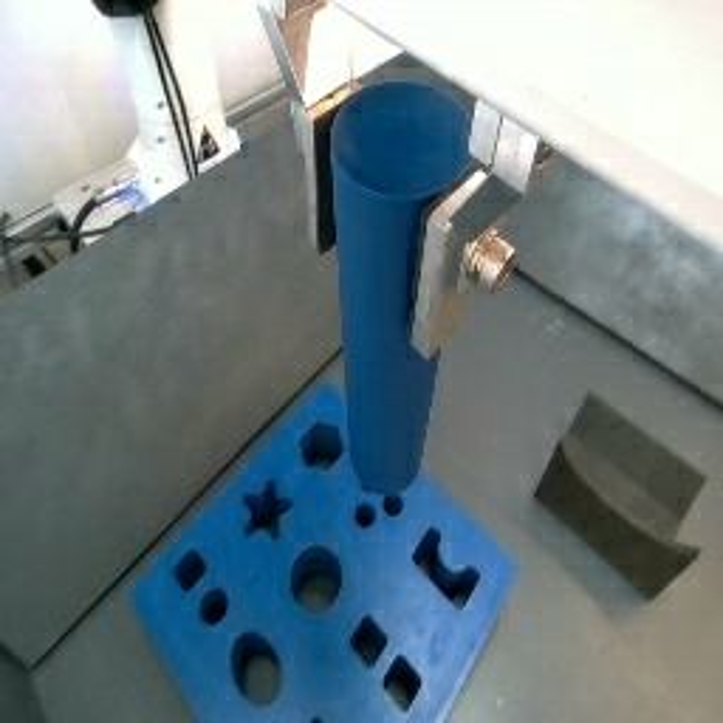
How much distance separates the camera from point 639,227?
0.55 m

How far from the camera would you say point 521,521 is?
0.44 m

How long would a straight line from point 35,382 to point 521,521 be?
0.46 m

distance from camera to point 639,427?
0.45 m

What's the range from the camera to point 625,210?
0.56 m

How far does the camera sit from point 682,554?
0.36 m

depth of point 704,679
0.37 m

Looking at this photo, what's the depth of point 35,382?
0.37 m

